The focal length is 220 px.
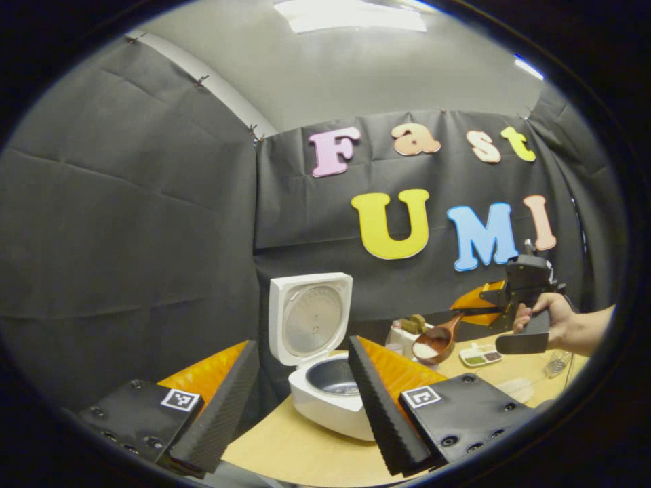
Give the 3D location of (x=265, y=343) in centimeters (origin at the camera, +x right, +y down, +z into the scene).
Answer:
(-29.9, 58.8, 98.2)

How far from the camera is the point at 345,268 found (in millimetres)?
991

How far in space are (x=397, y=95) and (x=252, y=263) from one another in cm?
264.7

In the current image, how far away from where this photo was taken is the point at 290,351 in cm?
48.4

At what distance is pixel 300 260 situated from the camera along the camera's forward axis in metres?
1.046

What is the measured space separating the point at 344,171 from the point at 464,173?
26.27 inches

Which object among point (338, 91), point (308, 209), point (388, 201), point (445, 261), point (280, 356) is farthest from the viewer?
point (338, 91)

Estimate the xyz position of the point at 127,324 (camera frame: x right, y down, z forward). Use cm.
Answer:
(-57.2, 27.3, 38.7)

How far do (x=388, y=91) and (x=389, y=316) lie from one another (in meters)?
2.660

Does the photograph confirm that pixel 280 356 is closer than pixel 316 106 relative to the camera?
Yes

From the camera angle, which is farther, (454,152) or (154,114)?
(454,152)

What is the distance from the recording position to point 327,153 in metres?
1.151

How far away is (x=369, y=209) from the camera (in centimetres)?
99.8

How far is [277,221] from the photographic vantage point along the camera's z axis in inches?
44.27

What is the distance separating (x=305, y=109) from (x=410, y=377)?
3131 mm

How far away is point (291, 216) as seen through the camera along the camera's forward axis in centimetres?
111.0

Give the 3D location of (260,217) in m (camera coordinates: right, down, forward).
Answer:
(-0.362, -0.167, 1.156)

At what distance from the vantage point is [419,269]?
0.914 metres

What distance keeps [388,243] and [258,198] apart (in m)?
0.783

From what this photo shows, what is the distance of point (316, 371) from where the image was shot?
1.669 feet

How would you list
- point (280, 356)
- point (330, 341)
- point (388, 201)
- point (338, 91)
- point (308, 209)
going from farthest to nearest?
point (338, 91), point (308, 209), point (388, 201), point (330, 341), point (280, 356)

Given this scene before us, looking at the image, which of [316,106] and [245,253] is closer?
[245,253]

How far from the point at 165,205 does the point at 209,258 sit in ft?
1.032
